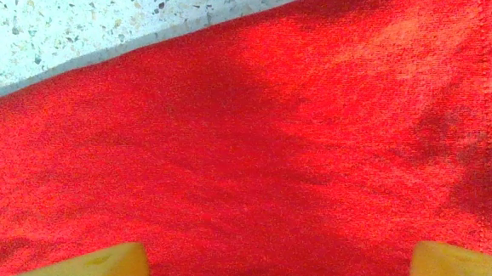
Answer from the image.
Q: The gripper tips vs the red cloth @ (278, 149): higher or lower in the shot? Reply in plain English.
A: The gripper tips are lower in the shot.
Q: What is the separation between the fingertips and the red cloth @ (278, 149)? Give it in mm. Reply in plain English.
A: The distance separating the red cloth @ (278, 149) from the fingertips is 48 millimetres.
